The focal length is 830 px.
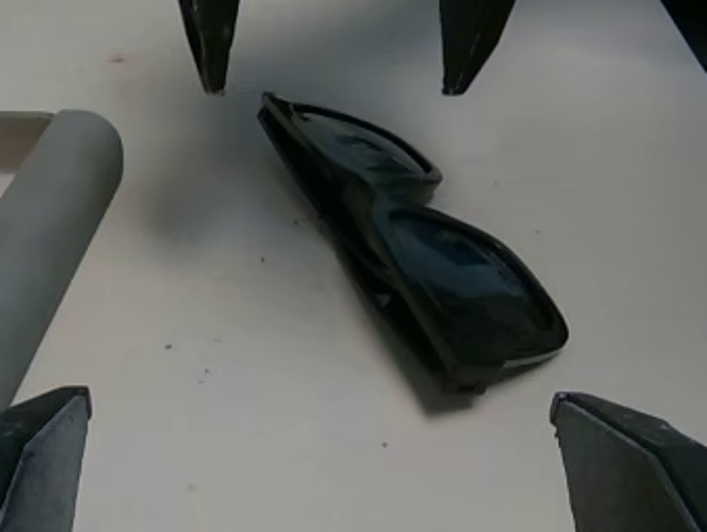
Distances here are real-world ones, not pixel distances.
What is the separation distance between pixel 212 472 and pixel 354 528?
0.036m

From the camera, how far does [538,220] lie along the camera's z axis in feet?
0.873

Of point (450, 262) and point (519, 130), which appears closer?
point (450, 262)

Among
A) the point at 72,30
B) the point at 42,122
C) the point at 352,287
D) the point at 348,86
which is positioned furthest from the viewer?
the point at 72,30

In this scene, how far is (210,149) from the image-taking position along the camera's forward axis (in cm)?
30.0

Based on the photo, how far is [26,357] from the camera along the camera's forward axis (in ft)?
0.686

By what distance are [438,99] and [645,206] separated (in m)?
0.093

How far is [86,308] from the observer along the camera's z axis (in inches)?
9.04

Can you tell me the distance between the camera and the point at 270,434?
0.196 meters

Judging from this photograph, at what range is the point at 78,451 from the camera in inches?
4.26

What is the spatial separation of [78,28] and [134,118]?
100 mm

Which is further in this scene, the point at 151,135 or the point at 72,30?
the point at 72,30

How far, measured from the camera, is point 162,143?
30.4 cm

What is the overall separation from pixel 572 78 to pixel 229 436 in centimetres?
21.9

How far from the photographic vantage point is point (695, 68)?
0.348 m

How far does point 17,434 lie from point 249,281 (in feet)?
0.487

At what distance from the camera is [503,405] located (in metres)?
0.205

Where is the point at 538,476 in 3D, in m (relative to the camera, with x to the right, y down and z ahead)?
(0.041, 0.048, 0.188)

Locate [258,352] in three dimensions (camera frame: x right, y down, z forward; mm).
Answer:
(-25, 23, 218)

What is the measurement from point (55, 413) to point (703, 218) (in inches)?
8.76

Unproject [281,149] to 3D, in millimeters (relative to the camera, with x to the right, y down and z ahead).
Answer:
(-25, -39, 280)

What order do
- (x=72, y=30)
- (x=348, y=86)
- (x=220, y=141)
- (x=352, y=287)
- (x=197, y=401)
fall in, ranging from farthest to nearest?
(x=72, y=30) → (x=348, y=86) → (x=220, y=141) → (x=352, y=287) → (x=197, y=401)

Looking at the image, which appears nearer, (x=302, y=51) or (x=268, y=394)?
(x=268, y=394)
